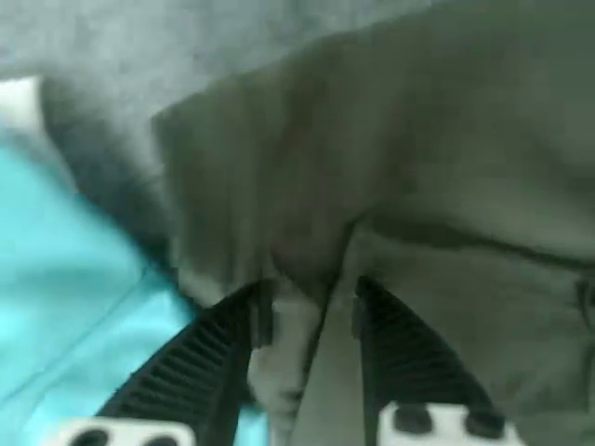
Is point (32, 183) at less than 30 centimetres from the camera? Yes
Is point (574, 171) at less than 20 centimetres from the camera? Yes
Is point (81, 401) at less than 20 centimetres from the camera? Yes
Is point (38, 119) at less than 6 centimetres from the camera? No
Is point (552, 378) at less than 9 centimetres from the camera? No
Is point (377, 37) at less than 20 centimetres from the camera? Yes
